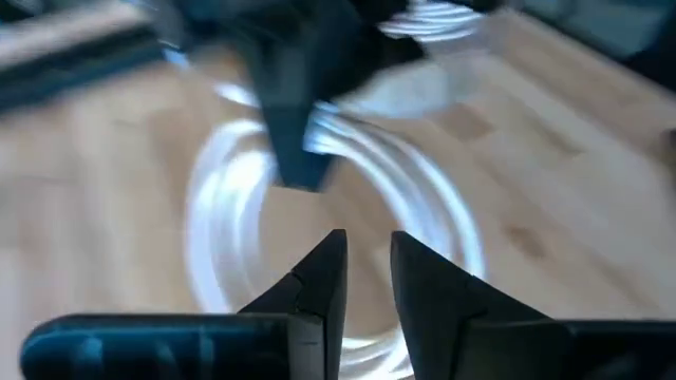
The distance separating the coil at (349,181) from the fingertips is 19.5 cm.
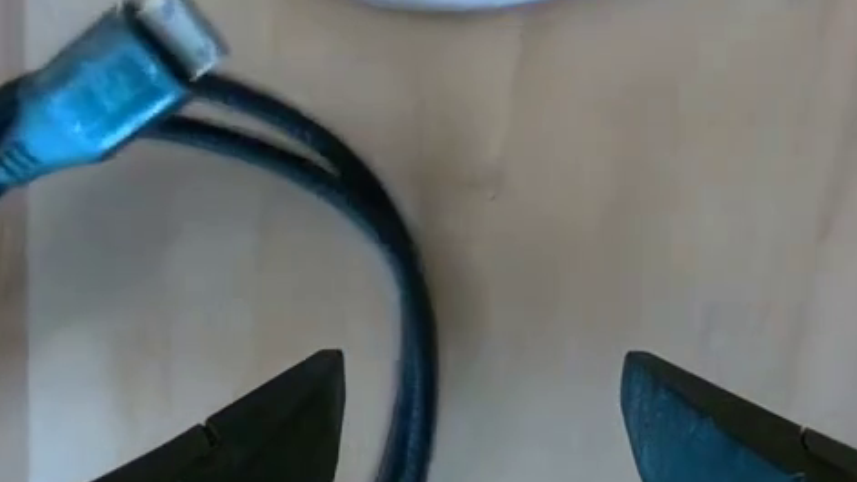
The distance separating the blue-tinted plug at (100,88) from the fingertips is 7.8 cm.
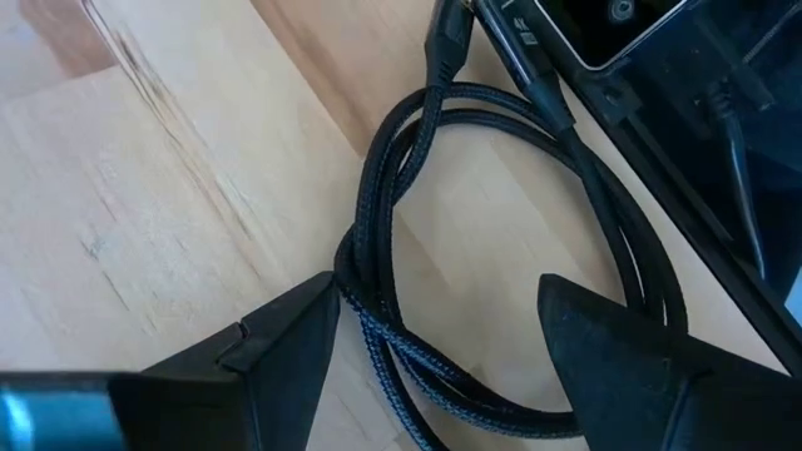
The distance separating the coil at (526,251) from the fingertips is 3.9 cm.
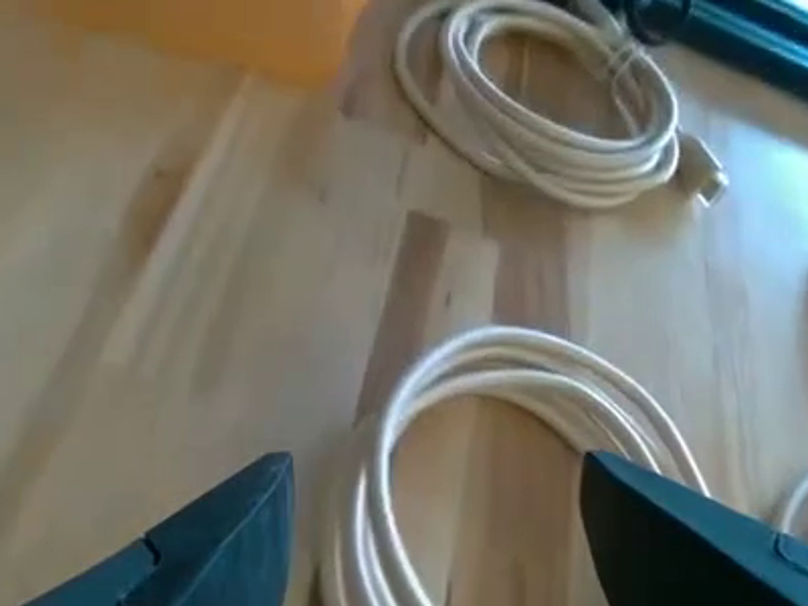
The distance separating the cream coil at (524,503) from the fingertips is 13.8 cm.
